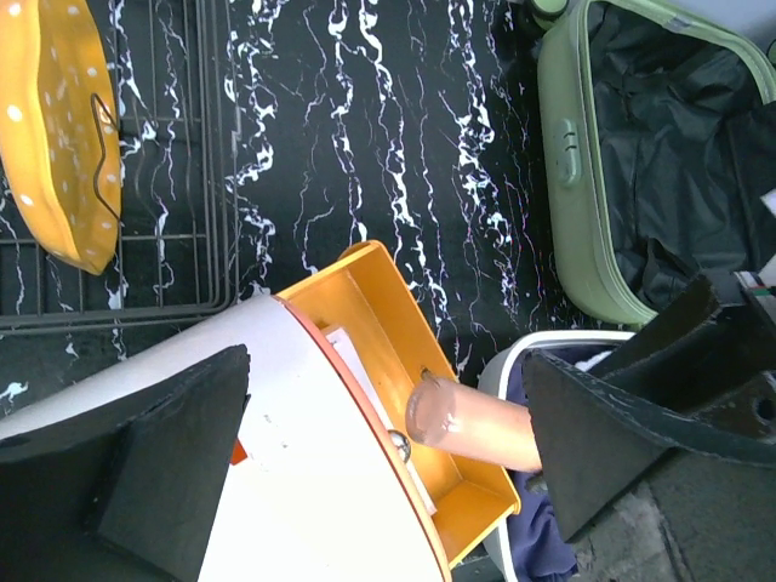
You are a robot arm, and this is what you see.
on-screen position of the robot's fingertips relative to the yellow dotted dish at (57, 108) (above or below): below
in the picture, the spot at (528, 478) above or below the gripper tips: below
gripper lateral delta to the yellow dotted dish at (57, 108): 8.7 inches left
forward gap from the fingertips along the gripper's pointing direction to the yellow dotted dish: 8.4 inches
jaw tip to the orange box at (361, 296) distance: 9.6 inches
